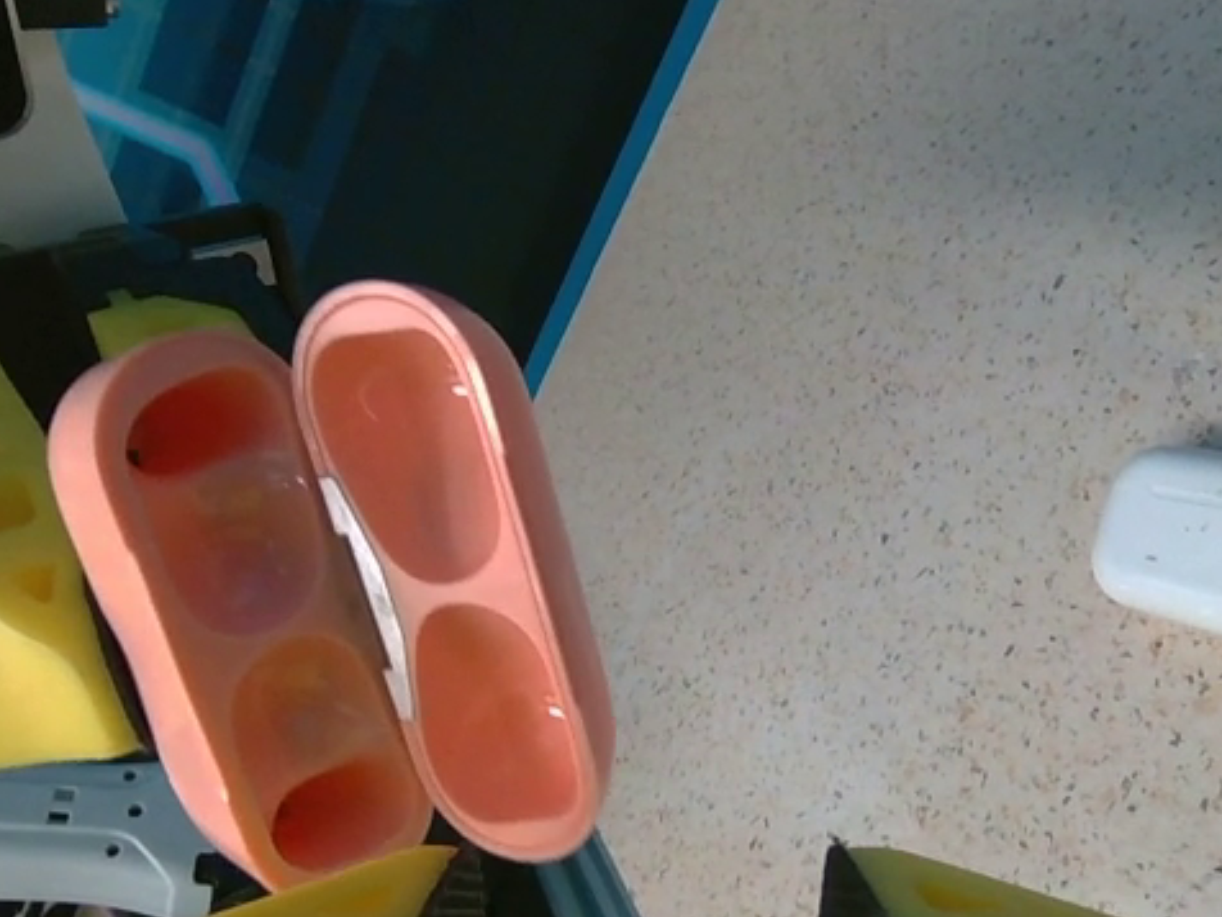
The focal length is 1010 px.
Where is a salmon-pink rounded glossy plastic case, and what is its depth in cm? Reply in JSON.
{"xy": [327, 556], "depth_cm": 10.6}
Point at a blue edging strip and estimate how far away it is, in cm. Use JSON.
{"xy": [645, 127], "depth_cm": 70.7}
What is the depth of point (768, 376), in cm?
46.4
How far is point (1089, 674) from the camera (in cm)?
28.1
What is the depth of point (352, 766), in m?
0.109
